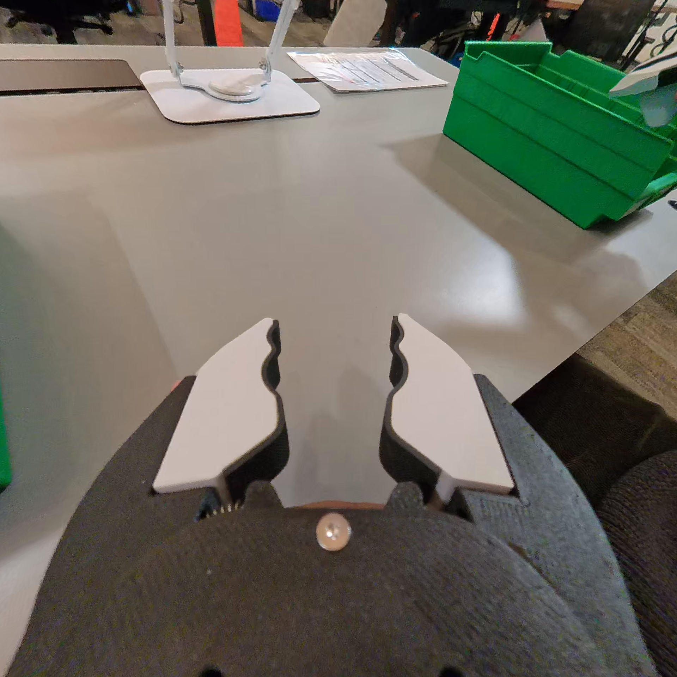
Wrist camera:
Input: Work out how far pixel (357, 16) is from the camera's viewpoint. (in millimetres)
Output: 2030 millimetres or so.
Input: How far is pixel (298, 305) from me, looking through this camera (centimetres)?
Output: Estimated at 23.3 centimetres.
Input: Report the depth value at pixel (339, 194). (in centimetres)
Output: 32.8 centimetres or so.
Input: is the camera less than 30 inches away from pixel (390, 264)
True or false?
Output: True.
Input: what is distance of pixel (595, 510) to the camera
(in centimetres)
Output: Roughly 21.3 centimetres.
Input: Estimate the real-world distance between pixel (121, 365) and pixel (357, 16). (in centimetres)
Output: Just about 297.8 centimetres.
